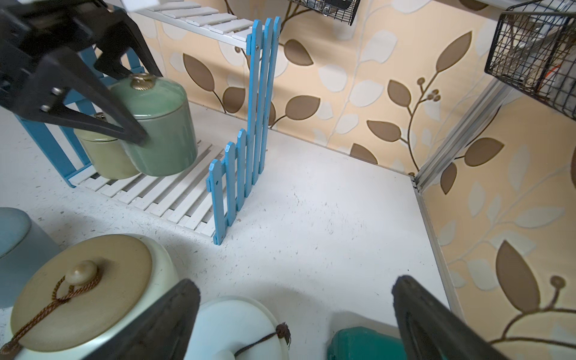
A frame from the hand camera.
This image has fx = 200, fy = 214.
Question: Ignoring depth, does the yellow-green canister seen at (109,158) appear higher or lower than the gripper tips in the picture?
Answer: In the picture, the yellow-green canister seen at (109,158) appears higher than the gripper tips.

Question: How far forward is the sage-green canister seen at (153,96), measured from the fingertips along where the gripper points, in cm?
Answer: About 15.2cm, forward only.

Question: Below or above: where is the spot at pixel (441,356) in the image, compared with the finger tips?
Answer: The spot at pixel (441,356) appears below the finger tips in the image.

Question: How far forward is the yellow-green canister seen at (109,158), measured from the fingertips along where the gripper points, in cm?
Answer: About 25.3cm, forward only.

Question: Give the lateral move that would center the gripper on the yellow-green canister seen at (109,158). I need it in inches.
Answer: Estimate: 12.4in left.

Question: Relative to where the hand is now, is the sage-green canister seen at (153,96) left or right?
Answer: It's left for the sage-green canister seen at (153,96).

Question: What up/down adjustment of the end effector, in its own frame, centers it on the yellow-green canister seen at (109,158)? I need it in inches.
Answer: It's 1.6in down in the gripper's frame.

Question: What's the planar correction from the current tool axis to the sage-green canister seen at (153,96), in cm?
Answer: Go 14.3cm left and 6.4cm up.

